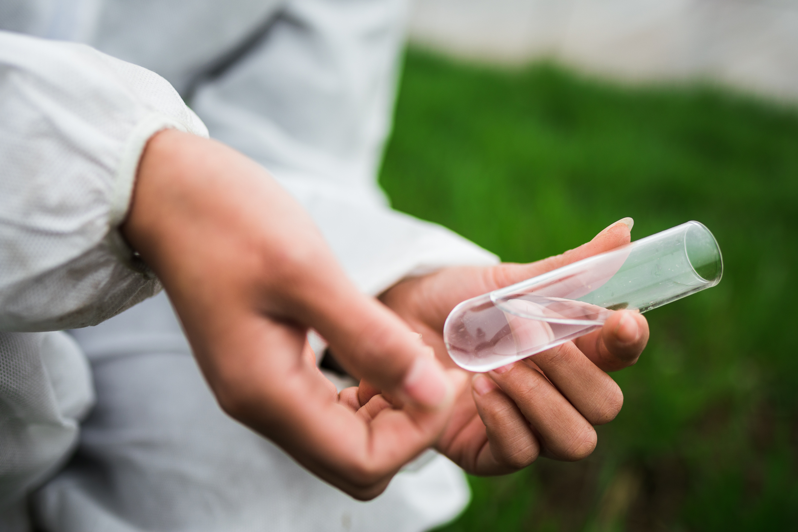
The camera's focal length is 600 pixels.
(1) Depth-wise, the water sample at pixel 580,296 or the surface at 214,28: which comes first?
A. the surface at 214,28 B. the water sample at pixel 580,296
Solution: B
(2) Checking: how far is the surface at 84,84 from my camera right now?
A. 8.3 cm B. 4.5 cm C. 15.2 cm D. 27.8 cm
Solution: C
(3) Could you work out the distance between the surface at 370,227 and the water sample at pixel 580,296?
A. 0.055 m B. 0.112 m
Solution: B
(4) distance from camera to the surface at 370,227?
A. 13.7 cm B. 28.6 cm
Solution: B
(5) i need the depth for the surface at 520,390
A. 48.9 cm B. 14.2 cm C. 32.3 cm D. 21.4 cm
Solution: D
